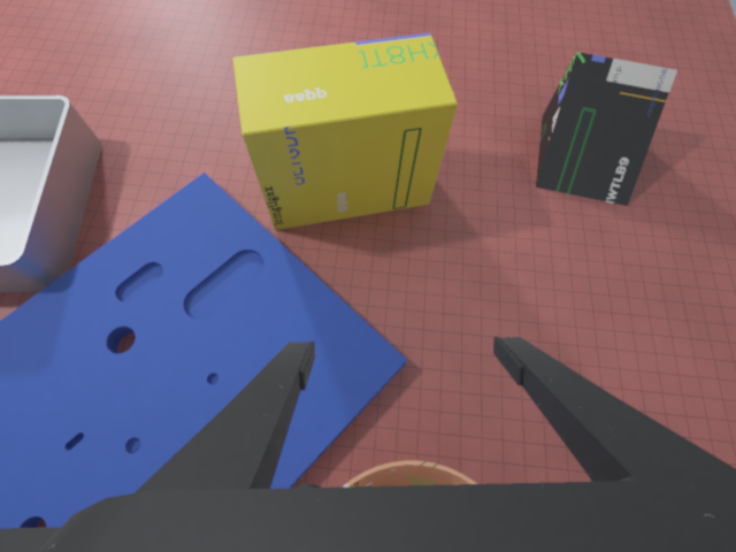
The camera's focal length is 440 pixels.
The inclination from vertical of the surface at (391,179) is 0°.
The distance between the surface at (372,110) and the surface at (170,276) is 0.16 meters.
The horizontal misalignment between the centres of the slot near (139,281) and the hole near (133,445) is 0.10 meters.
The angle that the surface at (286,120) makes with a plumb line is 89°.
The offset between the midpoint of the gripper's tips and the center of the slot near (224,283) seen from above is 0.12 meters.
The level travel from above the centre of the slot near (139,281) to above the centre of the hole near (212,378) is 0.08 meters.
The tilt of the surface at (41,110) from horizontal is 90°.
